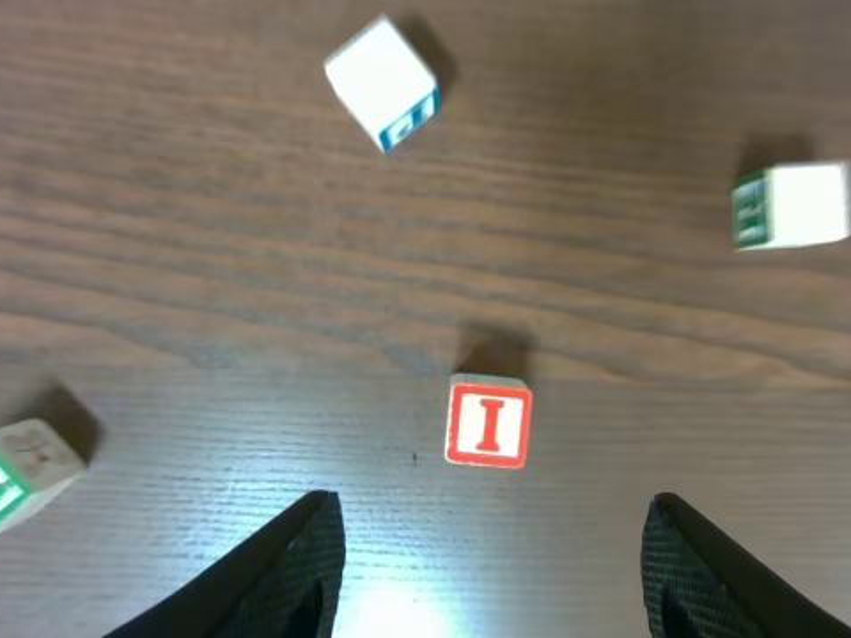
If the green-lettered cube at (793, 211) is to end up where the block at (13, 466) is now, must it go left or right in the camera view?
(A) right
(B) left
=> B
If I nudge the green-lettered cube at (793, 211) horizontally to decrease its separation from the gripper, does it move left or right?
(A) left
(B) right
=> A
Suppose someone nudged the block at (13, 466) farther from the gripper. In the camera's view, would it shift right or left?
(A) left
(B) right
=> A
